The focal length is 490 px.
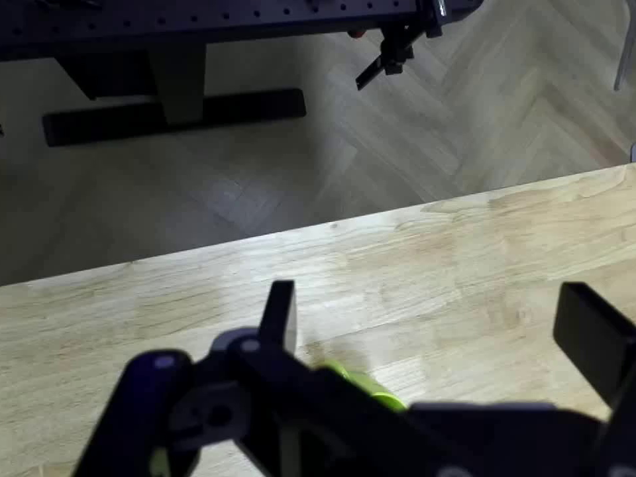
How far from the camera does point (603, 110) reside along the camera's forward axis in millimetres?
1592

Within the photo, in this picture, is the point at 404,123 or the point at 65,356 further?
the point at 404,123

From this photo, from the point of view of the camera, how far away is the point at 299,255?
0.580 metres

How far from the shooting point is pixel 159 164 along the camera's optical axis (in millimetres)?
1217

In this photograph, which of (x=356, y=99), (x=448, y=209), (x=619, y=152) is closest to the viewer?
(x=448, y=209)

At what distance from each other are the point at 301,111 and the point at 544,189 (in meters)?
0.774

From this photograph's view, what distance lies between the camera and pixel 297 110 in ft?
4.248

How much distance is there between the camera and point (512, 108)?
1502mm

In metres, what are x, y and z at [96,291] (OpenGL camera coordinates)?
(-0.235, -0.057, -0.527)

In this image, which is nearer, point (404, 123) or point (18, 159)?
point (18, 159)

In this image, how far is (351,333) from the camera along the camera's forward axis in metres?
0.597

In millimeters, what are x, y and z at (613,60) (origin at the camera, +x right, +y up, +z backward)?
(992, 599, -1600)

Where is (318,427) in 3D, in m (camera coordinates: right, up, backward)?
(0.000, -0.033, -0.085)

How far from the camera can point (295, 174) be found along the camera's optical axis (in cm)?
131.1

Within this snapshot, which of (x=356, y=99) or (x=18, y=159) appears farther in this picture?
(x=356, y=99)

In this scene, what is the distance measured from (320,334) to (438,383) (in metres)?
0.174

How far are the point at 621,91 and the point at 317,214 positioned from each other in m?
1.150

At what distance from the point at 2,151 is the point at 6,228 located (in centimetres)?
17.5

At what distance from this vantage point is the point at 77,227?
117.2 cm

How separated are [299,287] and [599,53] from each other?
1.543m

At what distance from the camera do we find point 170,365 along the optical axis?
10.7 cm

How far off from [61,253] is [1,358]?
719 millimetres

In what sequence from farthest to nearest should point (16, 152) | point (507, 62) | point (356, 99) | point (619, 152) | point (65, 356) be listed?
point (619, 152), point (507, 62), point (356, 99), point (16, 152), point (65, 356)
